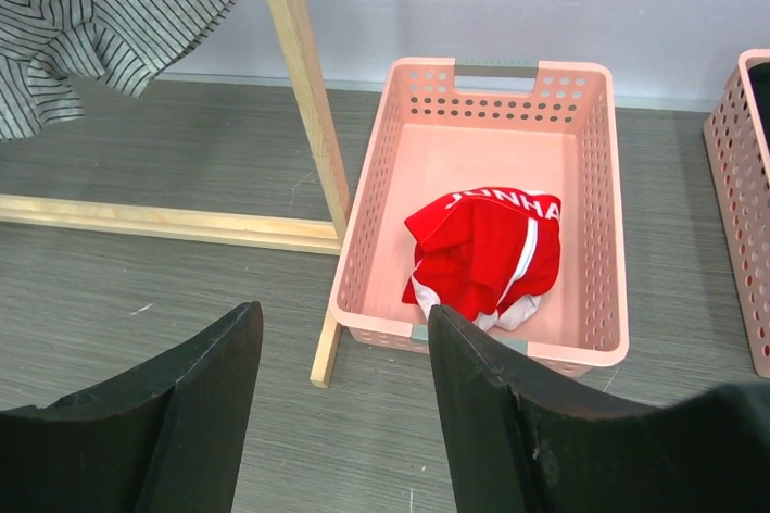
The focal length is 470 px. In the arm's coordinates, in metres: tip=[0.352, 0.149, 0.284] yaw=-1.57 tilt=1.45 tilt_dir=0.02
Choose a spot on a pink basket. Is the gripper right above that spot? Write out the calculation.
Pink basket: at (457, 140)
Where the gripper would land: (395, 462)
Offset right in the image ≈ 0.088 m
Offset up in the image ≈ 0.325 m
Image right, in the arm's axes = (cos(yaw), sin(yaw)) = (cos(-1.57), sin(-1.57)) = (0.001, -1.000)
Image up, in the arm's axes = (-sin(yaw), cos(yaw)) = (1.000, 0.001)
Move = offset right × image right + offset up × image up = 0.088 × (0.001, -1.000) + 0.325 × (1.000, 0.001) = (0.325, -0.088) m
Target = tip + move = (0.352, 0.149) + (0.325, -0.088) = (0.677, 0.061) m
Length of the move = √(0.325² + (-0.088)²) = 0.337 m
Lined up (within 0.02 m)? 0.337 ≥ 0.02, so no
